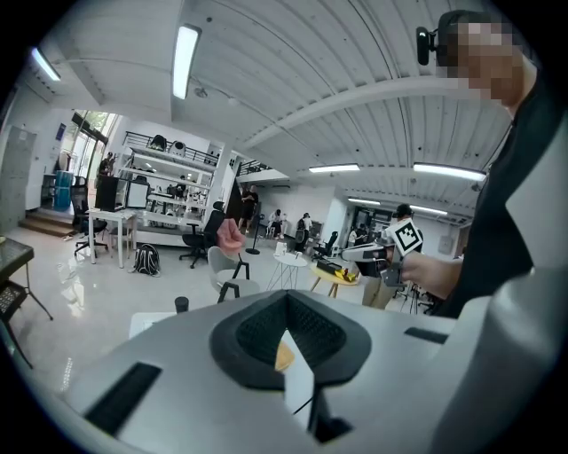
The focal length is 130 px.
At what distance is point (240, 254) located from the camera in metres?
3.205

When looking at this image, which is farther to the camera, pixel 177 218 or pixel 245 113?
pixel 177 218

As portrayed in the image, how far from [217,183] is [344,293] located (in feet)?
12.146

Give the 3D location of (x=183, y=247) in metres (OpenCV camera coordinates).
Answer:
(-2.250, 0.499, 2.560)

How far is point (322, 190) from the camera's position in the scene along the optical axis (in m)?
4.749

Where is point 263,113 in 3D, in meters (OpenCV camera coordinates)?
(-0.367, -1.953, 1.927)

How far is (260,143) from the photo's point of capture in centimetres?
305.9

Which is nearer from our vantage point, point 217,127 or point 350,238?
point 217,127

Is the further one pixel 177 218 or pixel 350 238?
pixel 350 238

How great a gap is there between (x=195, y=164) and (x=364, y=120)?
314.1 centimetres

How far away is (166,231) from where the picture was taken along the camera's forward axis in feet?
8.276

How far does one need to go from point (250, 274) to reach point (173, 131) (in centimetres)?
745.1

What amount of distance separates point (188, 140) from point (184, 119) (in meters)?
4.977

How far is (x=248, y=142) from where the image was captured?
2927 millimetres

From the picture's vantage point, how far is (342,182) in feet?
13.736

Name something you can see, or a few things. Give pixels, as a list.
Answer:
- container [282,356]

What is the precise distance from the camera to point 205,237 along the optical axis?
205.7 cm

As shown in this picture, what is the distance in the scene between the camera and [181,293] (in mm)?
1337
